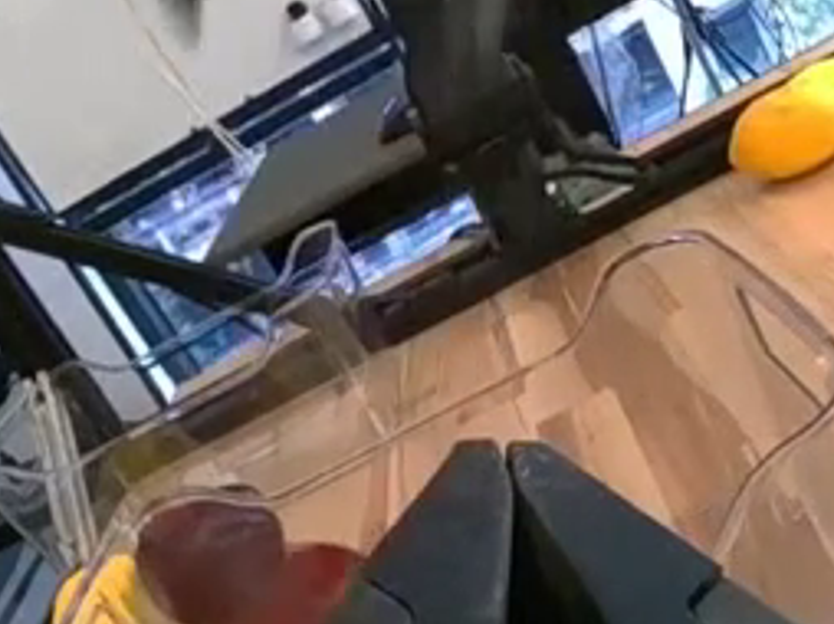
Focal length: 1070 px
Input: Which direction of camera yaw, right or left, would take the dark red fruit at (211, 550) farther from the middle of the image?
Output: right
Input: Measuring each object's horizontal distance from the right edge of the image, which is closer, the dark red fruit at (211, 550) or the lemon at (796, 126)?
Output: the lemon
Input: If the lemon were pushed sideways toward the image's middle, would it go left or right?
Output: left
